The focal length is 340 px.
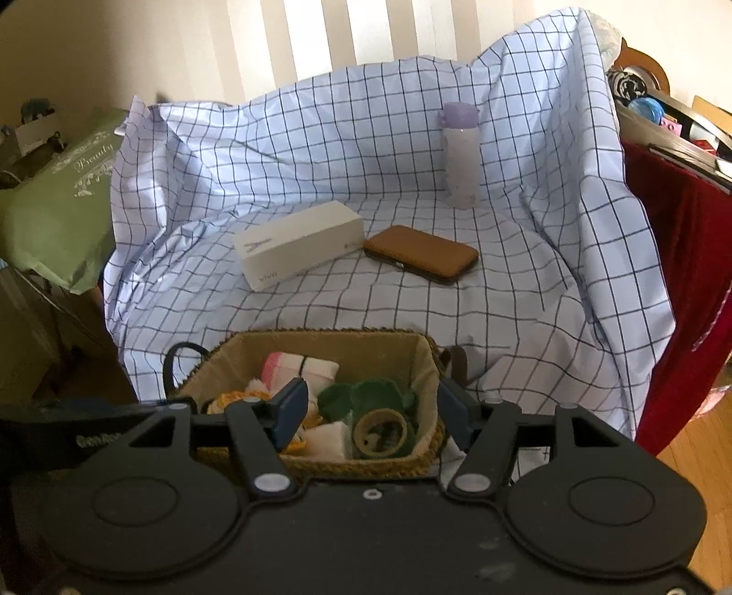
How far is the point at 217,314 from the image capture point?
41.4 centimetres

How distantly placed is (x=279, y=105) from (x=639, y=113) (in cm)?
61.9

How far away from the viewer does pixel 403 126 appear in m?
0.58

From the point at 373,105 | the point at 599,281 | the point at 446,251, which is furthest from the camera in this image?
the point at 373,105

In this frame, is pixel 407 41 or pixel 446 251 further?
pixel 407 41

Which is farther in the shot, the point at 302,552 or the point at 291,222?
the point at 291,222

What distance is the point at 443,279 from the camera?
1.311ft

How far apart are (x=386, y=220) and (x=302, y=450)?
0.41 metres

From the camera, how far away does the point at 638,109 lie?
307mm

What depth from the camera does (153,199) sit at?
1.675 ft

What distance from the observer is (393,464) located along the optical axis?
0.662 ft

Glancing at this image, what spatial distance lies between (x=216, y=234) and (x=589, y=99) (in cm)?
65.3

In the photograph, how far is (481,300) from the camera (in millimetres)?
370

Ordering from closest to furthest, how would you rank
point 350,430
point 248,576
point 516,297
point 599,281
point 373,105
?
point 248,576 < point 350,430 < point 599,281 < point 516,297 < point 373,105

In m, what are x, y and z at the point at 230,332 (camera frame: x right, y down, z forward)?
(-0.176, 0.035, 0.390)

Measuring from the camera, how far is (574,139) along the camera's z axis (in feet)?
1.24

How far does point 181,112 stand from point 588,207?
2.547 feet

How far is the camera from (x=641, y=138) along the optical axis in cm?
30.9

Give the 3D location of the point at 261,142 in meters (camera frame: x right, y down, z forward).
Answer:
(-0.228, -0.323, 0.602)

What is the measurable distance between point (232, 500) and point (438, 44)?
0.74 m

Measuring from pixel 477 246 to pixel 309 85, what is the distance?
0.44 m

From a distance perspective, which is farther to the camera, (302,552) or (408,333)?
(408,333)

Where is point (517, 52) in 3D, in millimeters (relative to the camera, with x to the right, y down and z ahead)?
(252, -446, 446)
